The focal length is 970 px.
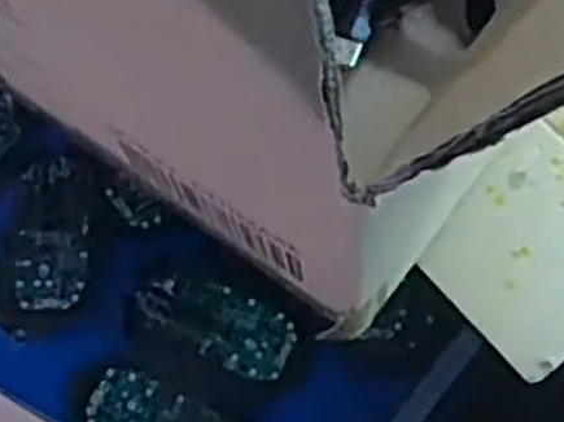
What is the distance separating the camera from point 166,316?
586 millimetres

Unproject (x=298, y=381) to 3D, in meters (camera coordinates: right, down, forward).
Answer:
(0.010, 0.103, 0.595)

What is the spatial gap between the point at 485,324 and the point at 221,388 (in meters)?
0.211

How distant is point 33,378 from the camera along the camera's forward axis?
1.971ft

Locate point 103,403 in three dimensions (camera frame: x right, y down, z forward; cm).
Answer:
(-10.8, 11.6, 59.0)

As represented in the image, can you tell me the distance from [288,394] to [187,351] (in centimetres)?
6.7

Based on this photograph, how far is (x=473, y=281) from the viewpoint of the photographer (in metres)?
0.430

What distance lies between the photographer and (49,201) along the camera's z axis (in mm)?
619

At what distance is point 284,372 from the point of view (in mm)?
595

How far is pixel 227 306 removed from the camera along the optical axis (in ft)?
1.961

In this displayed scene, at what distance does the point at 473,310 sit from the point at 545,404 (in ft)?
1.380

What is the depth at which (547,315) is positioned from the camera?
0.423m

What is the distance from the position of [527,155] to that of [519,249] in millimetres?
44

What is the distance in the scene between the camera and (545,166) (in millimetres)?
442

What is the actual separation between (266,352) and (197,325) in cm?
4.6

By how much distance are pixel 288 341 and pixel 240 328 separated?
3.1 centimetres

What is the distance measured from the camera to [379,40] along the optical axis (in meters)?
0.453

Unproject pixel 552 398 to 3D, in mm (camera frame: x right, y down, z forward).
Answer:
(224, 155, 809)
